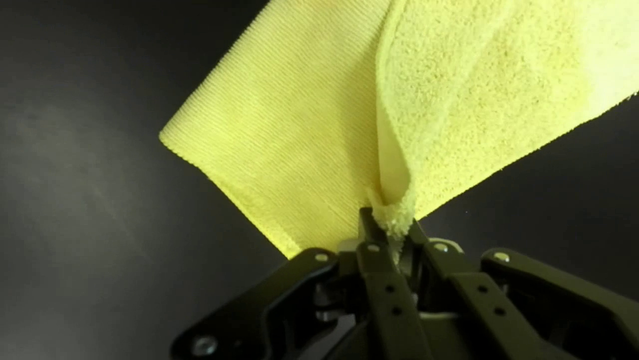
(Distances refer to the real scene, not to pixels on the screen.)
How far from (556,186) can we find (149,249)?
0.270 metres

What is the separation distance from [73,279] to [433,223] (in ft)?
0.779

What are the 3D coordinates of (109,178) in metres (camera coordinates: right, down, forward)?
(-0.120, -0.002, 0.207)

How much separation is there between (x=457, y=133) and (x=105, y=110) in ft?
0.634

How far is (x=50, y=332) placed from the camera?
9.84 inches

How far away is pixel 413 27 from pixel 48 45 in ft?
0.570

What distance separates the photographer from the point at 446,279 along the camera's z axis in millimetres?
106

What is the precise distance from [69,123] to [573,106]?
0.280m

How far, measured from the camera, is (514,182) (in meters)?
0.244

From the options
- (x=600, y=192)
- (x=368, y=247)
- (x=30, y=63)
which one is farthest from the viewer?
(x=600, y=192)

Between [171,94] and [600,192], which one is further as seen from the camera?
[600,192]

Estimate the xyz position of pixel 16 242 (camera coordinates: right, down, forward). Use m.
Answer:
(-0.180, 0.035, 0.217)

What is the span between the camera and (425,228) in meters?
0.253

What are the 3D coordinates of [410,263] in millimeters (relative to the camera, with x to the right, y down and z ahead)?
(35, 32, 143)

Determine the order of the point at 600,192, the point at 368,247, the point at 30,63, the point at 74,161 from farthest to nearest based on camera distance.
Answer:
the point at 600,192 → the point at 74,161 → the point at 30,63 → the point at 368,247

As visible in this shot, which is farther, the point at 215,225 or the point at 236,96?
the point at 215,225

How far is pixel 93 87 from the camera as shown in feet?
0.607

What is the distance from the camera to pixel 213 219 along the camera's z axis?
0.228 meters

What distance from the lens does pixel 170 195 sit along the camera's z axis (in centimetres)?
21.7

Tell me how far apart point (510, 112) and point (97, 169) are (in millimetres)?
236

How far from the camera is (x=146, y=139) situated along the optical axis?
7.89 inches

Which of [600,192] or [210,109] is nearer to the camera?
[210,109]

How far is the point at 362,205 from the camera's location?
0.195 meters
